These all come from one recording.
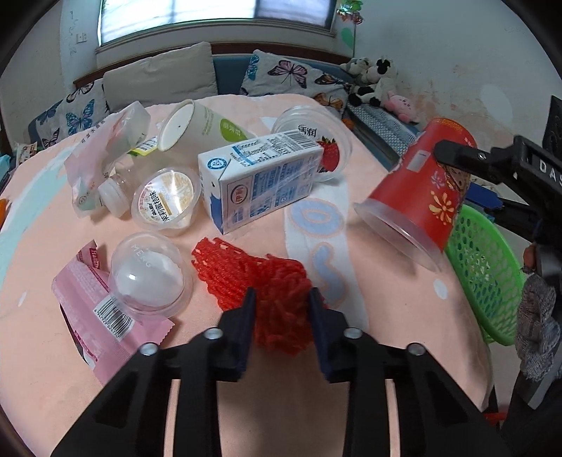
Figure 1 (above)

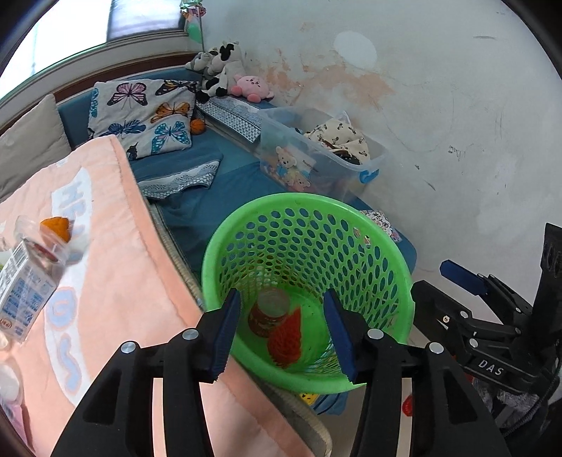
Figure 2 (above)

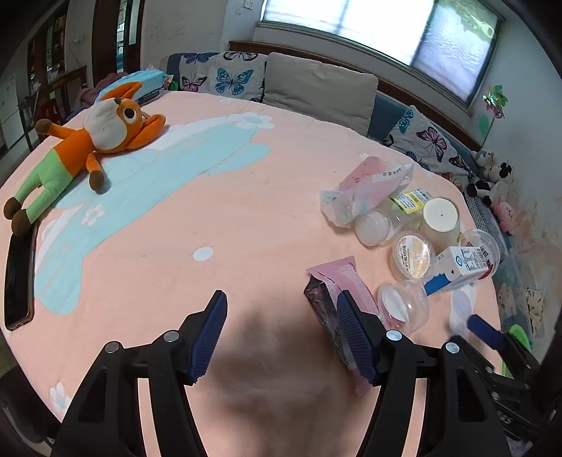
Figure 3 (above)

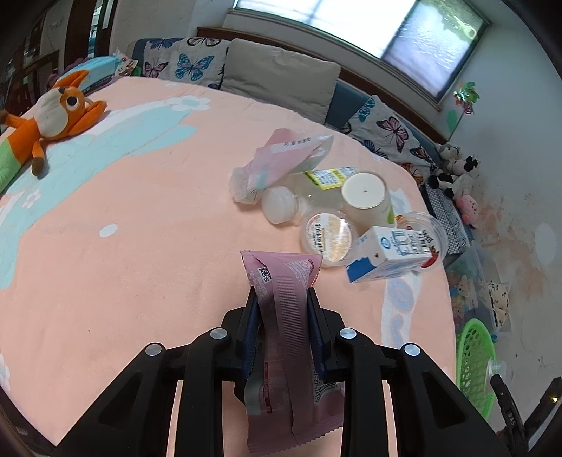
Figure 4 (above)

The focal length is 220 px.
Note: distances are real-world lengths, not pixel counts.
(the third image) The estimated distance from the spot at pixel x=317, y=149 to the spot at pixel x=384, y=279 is 27 cm.
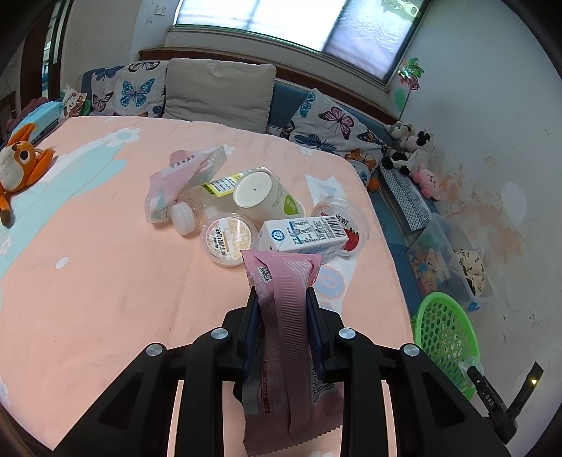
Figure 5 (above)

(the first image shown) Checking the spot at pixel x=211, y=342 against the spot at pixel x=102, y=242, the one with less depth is the spot at pixel x=211, y=342.
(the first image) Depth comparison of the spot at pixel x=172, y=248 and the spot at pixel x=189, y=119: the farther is the spot at pixel x=172, y=248.
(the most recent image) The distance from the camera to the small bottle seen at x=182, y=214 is 23 cm.
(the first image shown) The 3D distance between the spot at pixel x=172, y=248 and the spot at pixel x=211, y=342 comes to 12 cm.
